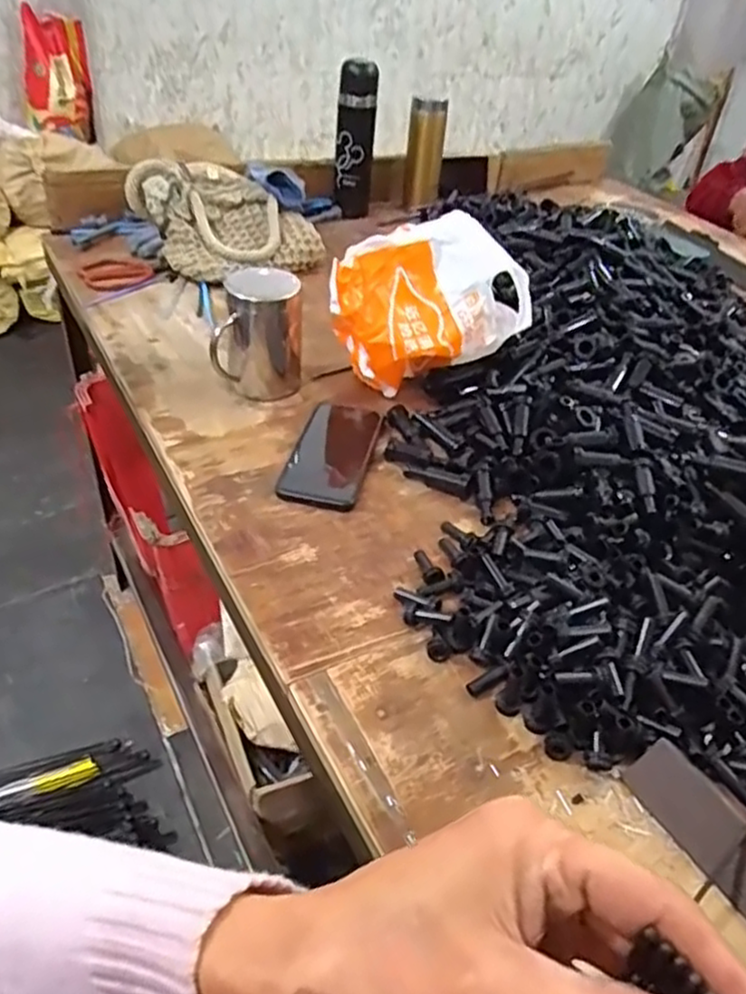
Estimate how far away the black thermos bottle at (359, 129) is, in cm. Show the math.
Opposite edges: (361, 58), (348, 218)
Physical span ≈ 27.0 cm
Span in the image = √((361 − 348)² + (218 − 58)²) = 161 px
Focal length ≈ 710 px
Distance from the camera = focal length × physical span / span in the image = 710 × 27.0 / 161 = 119.1 cm
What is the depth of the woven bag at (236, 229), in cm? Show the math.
Opposite edges: (135, 215), (313, 224)
Physical span ≈ 25.8 cm
Span in the image = √((313 − 135)² + (224 − 215)²) = 178 px
Distance from the camera = focal length × physical span / span in the image = 710 × 25.8 / 178 = 102.9 cm
